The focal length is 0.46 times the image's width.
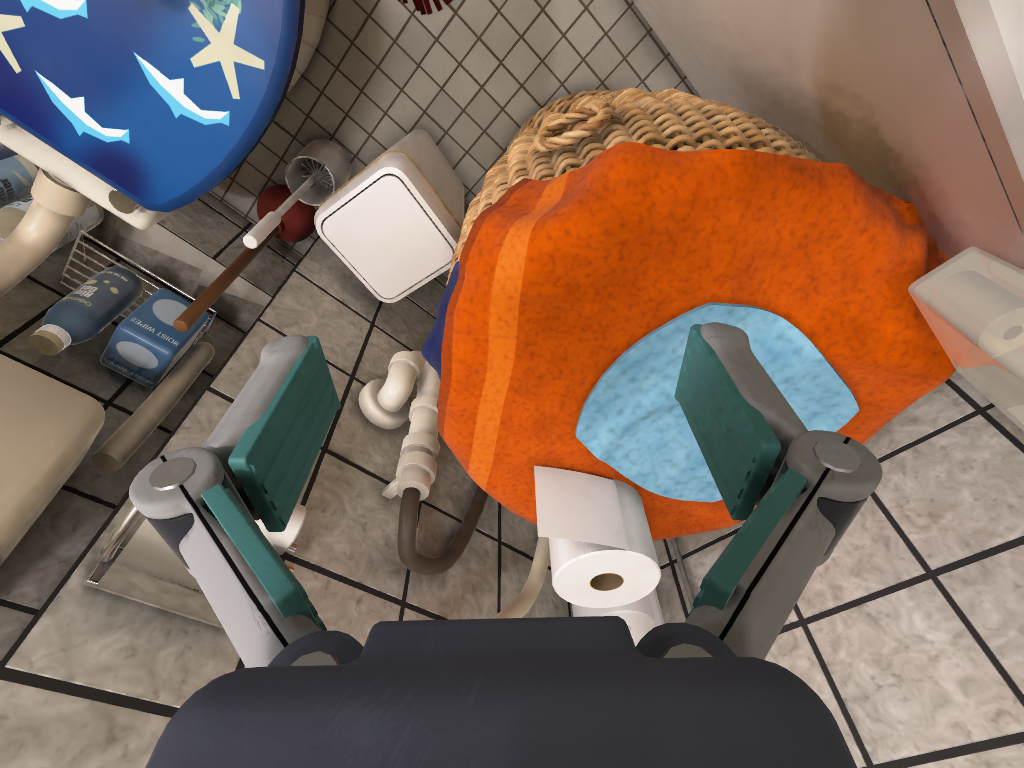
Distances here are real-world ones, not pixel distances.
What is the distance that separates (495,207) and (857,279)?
328 millimetres

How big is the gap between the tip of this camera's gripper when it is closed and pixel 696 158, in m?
0.33

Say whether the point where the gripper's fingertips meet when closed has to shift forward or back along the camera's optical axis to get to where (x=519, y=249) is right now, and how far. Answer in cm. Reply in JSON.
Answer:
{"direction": "forward", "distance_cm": 27.9}

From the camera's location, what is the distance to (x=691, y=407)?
0.13 metres

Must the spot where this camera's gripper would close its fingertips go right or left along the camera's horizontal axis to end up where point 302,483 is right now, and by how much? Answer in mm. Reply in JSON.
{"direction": "left", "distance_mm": 48}

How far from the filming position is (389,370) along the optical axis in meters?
0.75

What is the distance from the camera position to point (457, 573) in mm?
670

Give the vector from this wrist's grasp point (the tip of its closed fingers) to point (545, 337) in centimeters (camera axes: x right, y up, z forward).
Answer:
(3.3, 3.8, 32.5)

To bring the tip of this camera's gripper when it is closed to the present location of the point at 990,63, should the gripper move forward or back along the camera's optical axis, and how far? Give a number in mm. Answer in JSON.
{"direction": "forward", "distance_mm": 102}

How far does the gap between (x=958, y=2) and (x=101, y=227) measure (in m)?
1.19

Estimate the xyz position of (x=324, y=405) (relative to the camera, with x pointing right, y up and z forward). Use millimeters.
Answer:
(-50, -6, 131)

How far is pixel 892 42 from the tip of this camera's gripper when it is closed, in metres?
0.34

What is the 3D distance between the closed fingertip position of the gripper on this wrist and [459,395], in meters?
0.37

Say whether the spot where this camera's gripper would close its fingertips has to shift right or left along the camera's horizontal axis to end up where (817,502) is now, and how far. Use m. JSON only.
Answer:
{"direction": "right", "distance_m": 0.057}

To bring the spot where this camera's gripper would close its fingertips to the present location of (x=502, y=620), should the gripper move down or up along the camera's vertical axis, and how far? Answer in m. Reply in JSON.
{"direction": "down", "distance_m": 0.035}

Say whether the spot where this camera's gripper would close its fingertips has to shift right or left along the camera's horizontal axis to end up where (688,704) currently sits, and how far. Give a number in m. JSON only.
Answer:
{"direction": "right", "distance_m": 0.019}

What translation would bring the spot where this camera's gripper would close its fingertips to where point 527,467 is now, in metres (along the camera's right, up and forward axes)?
(0.020, -0.103, 0.438)

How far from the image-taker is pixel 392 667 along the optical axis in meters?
0.06

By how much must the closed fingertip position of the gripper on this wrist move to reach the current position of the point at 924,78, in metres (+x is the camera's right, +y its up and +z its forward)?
(0.244, 0.174, 0.154)

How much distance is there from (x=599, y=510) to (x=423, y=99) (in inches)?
33.55
